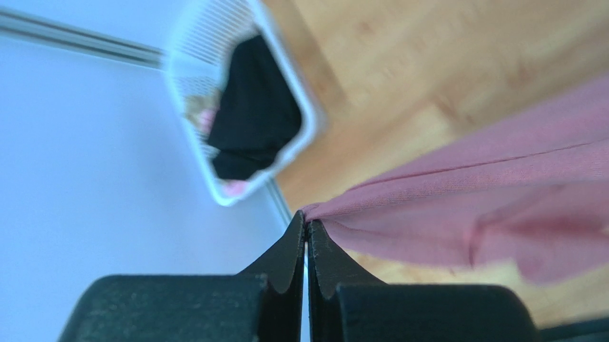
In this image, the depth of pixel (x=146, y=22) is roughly 57.8 cm.
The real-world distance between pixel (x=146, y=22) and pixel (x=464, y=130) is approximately 58.8 cm.
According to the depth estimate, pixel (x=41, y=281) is 35.6 cm from the camera.
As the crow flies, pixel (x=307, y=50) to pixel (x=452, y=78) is 25.3 cm.
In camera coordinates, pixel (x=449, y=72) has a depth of 40.8 cm.
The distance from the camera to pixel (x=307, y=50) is 54.2 cm.
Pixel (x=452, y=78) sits 40.7 cm from the camera.
